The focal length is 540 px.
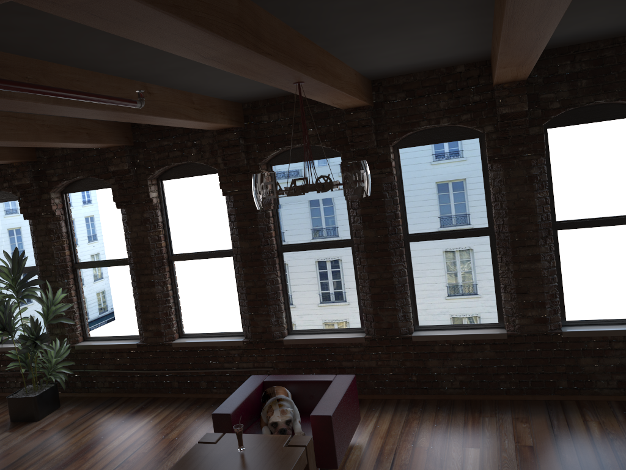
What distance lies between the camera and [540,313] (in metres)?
5.34

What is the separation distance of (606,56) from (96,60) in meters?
4.33

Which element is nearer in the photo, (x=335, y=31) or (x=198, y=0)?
(x=198, y=0)

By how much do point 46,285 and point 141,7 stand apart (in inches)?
249

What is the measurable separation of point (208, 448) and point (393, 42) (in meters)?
3.34

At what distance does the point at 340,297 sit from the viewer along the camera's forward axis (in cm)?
612

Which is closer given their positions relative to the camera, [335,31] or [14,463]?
[335,31]

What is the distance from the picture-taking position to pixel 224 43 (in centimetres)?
241

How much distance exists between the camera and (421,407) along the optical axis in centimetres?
557

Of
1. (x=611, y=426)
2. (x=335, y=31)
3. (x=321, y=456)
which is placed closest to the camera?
(x=335, y=31)

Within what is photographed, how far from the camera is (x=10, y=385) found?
750 centimetres

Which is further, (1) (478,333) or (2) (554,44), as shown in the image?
(1) (478,333)

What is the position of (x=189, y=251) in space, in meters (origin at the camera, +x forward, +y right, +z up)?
(6.68, -1.53, -0.52)

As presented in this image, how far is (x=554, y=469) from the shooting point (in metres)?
4.21

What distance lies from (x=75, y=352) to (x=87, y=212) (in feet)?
6.05

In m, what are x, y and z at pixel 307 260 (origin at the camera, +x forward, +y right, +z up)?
(6.20, -0.07, -0.58)

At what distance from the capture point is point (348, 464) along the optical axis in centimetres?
466

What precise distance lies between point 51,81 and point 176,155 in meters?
2.99

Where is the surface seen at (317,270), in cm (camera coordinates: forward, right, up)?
(617, 5, -69)

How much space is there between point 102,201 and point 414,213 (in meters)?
3.99

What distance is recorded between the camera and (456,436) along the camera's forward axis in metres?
4.90

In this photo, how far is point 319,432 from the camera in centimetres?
433

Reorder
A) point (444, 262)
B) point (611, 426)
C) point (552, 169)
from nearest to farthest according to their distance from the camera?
point (611, 426) → point (552, 169) → point (444, 262)
